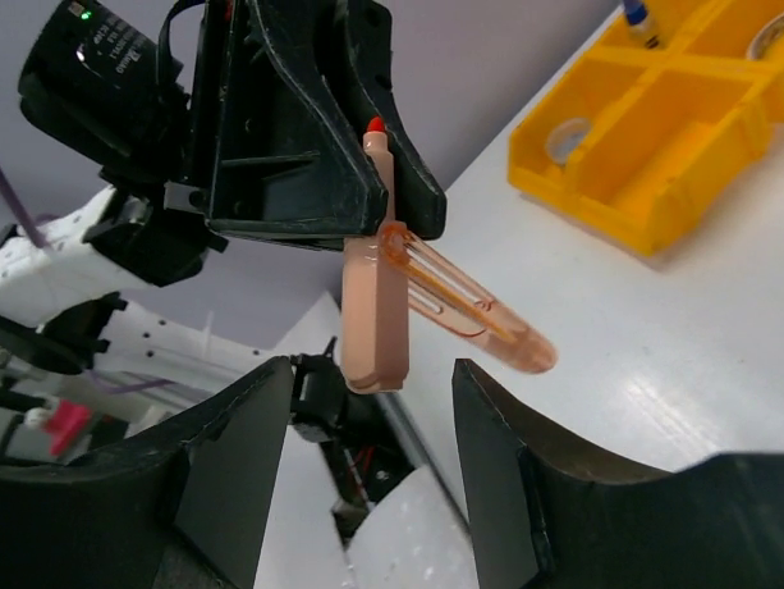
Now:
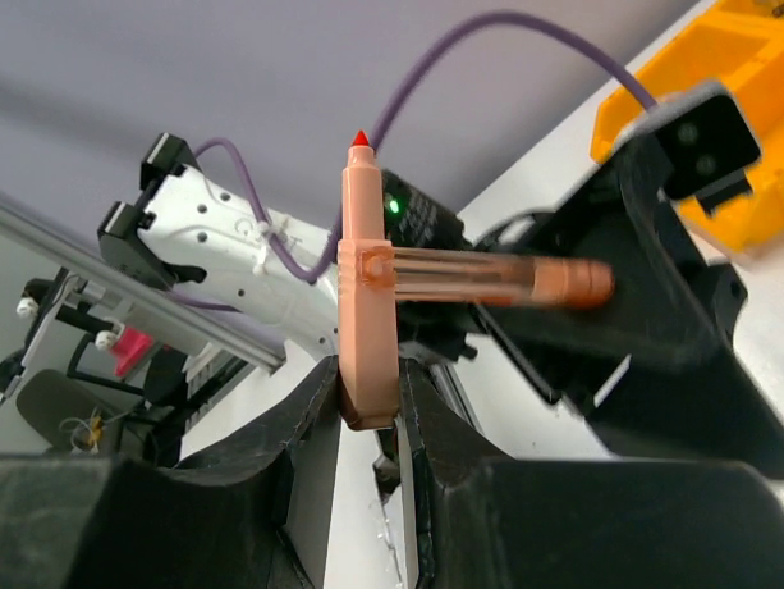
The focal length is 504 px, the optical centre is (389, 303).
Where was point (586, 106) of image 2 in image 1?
[499, 138]
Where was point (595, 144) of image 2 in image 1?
[511, 170]
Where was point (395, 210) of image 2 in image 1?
moved
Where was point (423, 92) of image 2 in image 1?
hidden
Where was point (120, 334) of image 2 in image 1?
[54, 410]
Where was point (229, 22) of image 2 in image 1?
hidden
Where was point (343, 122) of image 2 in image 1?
hidden
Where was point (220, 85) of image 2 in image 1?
hidden
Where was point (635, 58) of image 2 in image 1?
[538, 92]
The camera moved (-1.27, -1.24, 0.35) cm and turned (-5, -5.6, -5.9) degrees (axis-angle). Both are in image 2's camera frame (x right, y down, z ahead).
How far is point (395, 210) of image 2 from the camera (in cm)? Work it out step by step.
Match in image 1: it moved, so can't triangulate
Estimated depth ≈ 25.3 cm
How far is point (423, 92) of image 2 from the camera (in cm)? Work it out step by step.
Match in image 1: hidden, so can't triangulate
Estimated depth ≈ 72.1 cm
